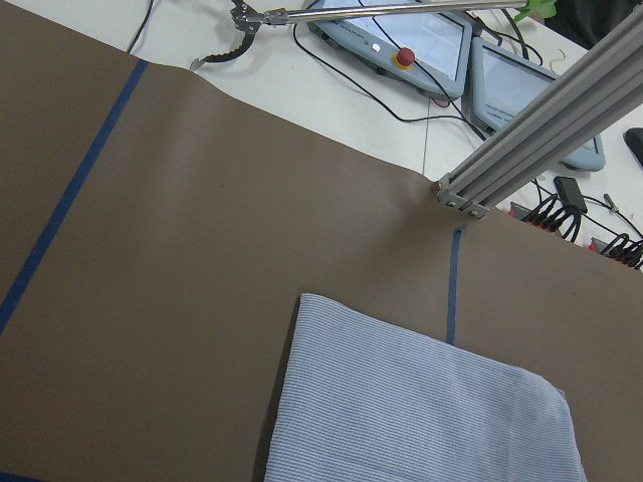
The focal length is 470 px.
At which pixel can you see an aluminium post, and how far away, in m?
[543,109], 0.431 m

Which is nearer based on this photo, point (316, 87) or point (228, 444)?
point (228, 444)

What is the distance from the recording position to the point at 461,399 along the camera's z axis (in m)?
0.46

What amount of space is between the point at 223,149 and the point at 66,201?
15.7 centimetres

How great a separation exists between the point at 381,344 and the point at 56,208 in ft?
1.03

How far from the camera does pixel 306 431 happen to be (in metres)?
0.40

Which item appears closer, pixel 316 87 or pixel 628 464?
pixel 628 464

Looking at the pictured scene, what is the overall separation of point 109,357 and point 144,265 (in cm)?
8.2

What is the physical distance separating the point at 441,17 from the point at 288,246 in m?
0.65

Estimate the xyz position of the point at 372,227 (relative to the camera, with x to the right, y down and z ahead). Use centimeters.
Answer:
(5.6, -1.8, 51.7)

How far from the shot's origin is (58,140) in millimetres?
424

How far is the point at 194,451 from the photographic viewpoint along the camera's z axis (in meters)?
0.36

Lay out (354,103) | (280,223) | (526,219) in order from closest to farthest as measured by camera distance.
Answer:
1. (280,223)
2. (526,219)
3. (354,103)

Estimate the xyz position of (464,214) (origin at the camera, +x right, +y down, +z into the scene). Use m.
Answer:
(0.177, -0.036, 0.579)

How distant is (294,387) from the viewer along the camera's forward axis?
1.337 feet

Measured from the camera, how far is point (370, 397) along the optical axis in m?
0.43

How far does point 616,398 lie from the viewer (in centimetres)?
55.1

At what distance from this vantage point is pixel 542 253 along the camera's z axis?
1.983ft
